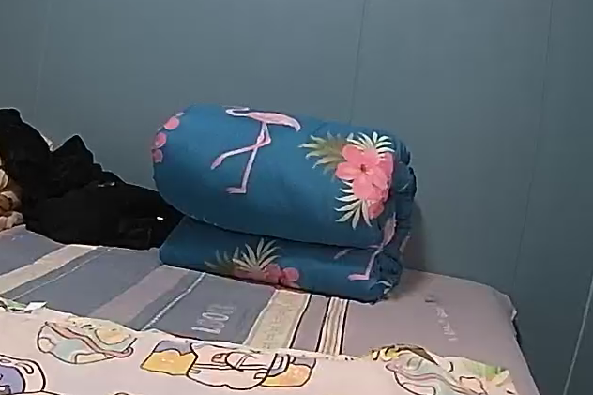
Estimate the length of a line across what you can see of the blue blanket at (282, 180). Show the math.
Physical size ≈ 30.8 cm
Edges: (274, 238), (291, 116)
Size in pixels = √((291 − 274)² + (238 − 116)²) = 123 px
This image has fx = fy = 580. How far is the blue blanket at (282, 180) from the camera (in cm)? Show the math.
Depth = focal length × physical size / size in pixels = 580 × 30.8 / 123 = 145.2 cm
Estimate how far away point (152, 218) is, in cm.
177.3
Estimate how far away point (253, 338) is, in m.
1.128
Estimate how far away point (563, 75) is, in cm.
163.0
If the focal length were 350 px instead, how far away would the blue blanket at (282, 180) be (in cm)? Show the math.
Depth = focal length × physical size / size in pixels = 350 × 30.8 / 123 = 87.6 cm
